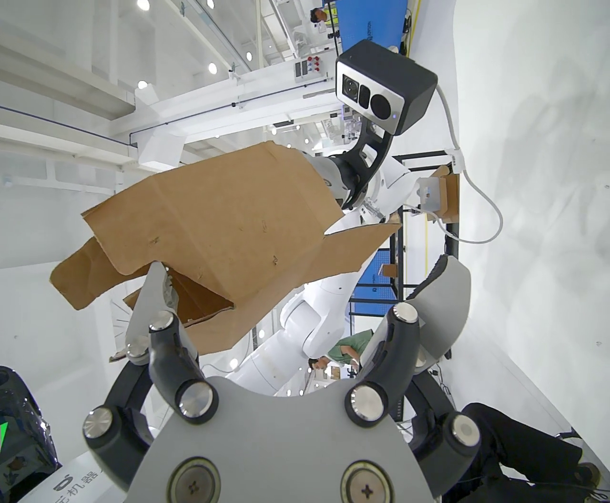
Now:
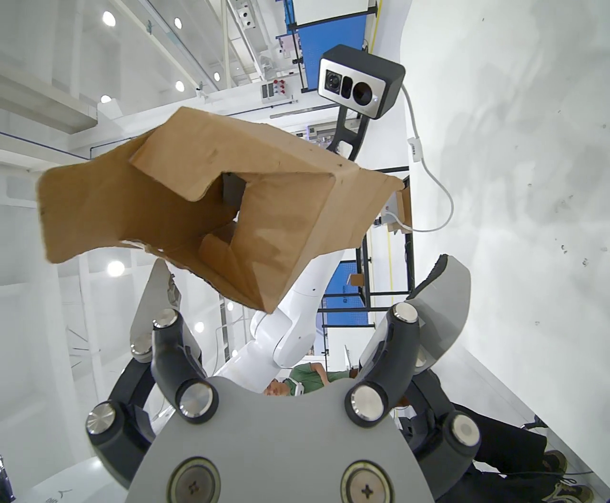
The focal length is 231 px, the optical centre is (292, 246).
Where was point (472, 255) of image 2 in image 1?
[528, 265]
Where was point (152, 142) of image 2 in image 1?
moved
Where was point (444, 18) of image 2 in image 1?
out of view
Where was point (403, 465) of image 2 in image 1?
on the gripper
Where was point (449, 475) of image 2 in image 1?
on the gripper
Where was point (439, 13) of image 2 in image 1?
out of view
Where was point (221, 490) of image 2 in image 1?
on the gripper
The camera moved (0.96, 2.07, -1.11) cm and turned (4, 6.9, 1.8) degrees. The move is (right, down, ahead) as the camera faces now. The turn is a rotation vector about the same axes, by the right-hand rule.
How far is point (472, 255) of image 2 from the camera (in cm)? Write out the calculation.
Same point in image 1: (528, 265)
Lens distortion: too large to triangulate
Depth by eye: about 28.9 cm
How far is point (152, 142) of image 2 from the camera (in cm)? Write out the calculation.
Same point in image 1: it moved, so can't triangulate
Depth by eye: about 9.4 cm
